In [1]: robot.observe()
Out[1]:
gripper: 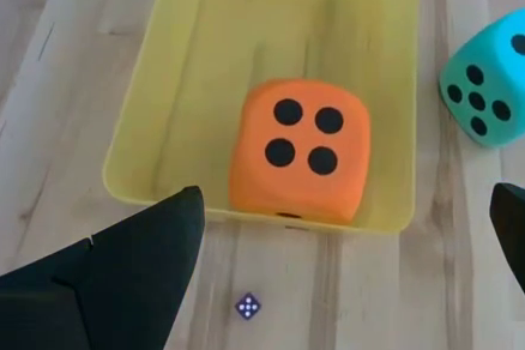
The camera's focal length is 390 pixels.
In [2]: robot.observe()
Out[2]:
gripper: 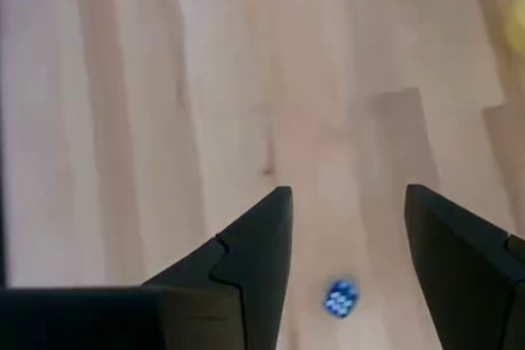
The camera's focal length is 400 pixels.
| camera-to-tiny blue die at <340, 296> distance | 20 centimetres |
